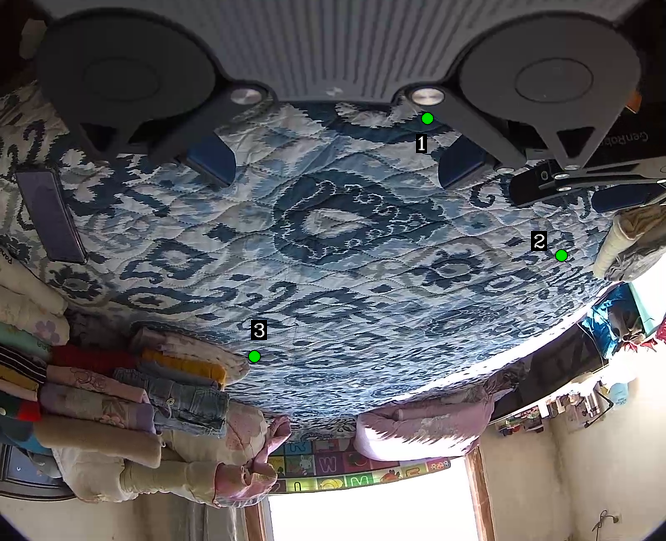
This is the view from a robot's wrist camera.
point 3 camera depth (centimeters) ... 64.9
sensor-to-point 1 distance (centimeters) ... 27.3
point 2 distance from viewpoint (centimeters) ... 48.3
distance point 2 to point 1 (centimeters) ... 42.3
